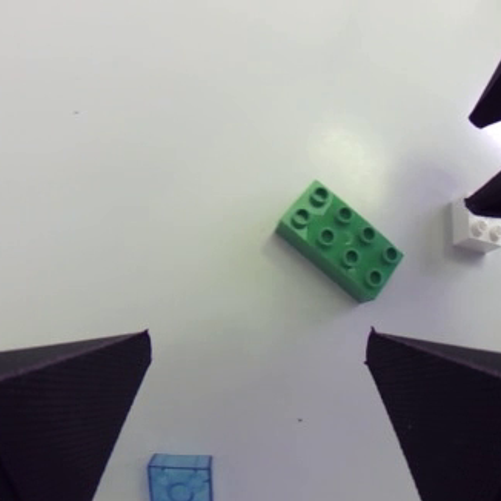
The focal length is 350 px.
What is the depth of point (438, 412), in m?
0.07
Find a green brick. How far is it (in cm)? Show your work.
Pixel: (325, 229)
Endpoints: (293, 203), (386, 281)
Apparent span = √((386 − 293)² + (281 − 203)²) = 121 px
Actual span ≈ 6.1 cm
Distance = focal length × actual span ÷ apparent span = 350 × 6.1 ÷ 121 = 17.6 cm
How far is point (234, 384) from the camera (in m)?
0.17
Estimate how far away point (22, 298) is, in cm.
16.7
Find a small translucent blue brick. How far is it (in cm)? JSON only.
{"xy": [182, 498], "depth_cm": 13.4}
